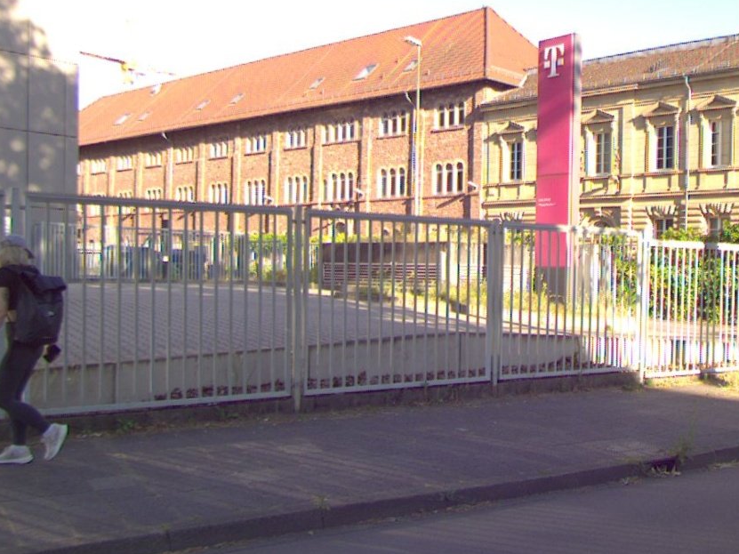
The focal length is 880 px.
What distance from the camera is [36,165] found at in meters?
29.5

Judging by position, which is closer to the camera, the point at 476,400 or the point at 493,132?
the point at 476,400

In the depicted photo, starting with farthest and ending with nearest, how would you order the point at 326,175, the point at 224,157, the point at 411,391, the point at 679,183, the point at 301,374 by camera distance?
the point at 224,157 → the point at 326,175 → the point at 679,183 → the point at 411,391 → the point at 301,374

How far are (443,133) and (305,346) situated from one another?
4146cm

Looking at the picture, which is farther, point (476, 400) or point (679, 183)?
point (679, 183)

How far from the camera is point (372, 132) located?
54.0 meters

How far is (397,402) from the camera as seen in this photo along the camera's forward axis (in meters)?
9.31

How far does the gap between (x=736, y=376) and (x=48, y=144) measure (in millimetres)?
24454

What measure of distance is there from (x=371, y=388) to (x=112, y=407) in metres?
2.59

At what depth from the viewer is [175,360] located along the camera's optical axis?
8748mm

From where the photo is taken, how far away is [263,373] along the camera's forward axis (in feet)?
30.3

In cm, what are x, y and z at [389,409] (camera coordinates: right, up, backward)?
(22, -129, -899)

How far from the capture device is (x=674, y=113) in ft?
128

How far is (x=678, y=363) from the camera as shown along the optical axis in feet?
40.0

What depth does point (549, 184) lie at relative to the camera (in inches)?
778

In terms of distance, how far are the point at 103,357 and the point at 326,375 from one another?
7.70 feet

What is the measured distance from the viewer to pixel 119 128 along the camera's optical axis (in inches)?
3015

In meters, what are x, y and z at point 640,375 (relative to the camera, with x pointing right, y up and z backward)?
(3.58, -1.26, -11.31)

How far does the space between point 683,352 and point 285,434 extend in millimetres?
7098

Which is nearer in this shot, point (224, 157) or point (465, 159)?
point (465, 159)

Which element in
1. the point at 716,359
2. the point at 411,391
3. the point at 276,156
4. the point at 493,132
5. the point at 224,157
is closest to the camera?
the point at 411,391

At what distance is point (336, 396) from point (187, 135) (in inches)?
2462

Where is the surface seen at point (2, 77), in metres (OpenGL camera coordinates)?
(-11.20, 5.90, -28.80)
